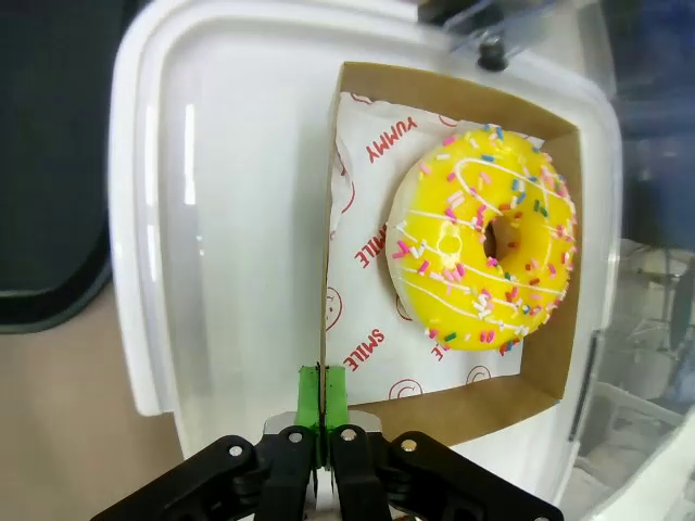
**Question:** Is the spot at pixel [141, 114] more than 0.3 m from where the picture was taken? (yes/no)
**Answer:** No.

